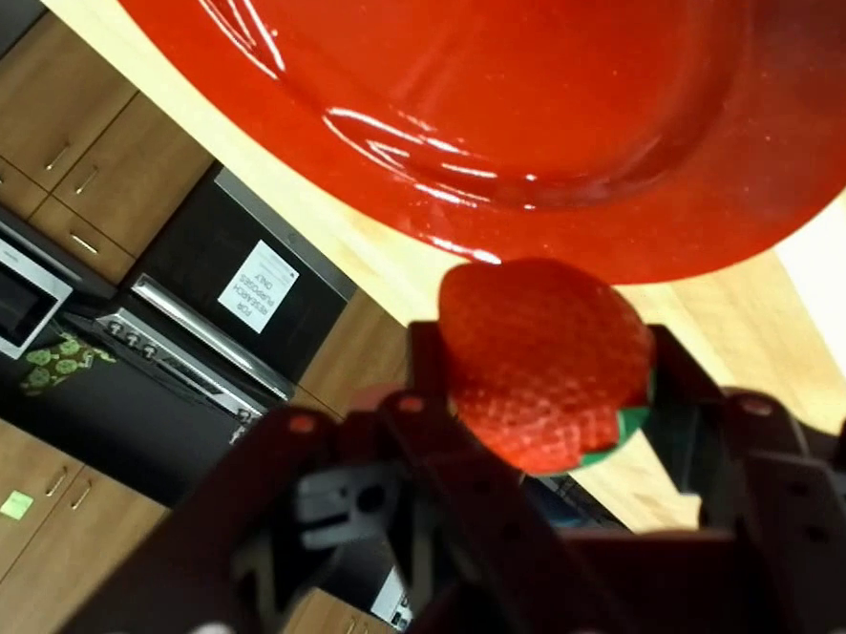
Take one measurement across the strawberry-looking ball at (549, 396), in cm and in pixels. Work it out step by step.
Physical size: about 4.8 cm
Edges: (542, 259), (553, 473)
Apparent size = sqrt((553 - 542)^2 + (473 - 259)^2) = 214 px
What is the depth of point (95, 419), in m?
2.709
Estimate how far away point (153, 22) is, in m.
0.283
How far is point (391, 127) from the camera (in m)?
0.288
